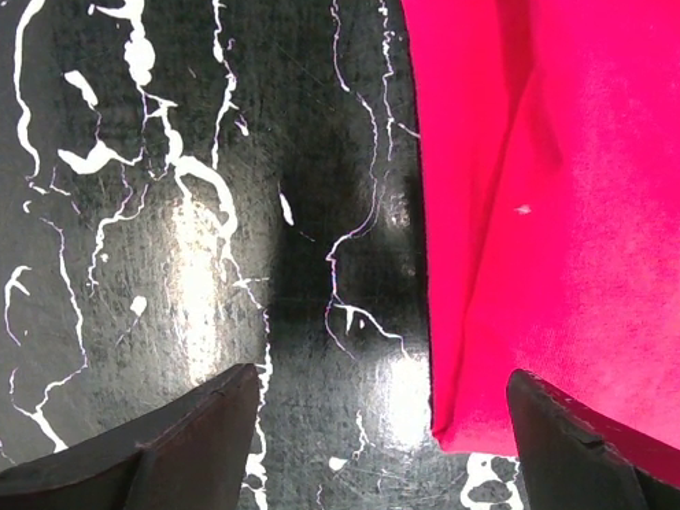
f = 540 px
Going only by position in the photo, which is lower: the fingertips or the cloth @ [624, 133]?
the fingertips
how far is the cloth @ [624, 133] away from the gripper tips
roughly 10.9 centimetres
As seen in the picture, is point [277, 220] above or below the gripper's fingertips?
above
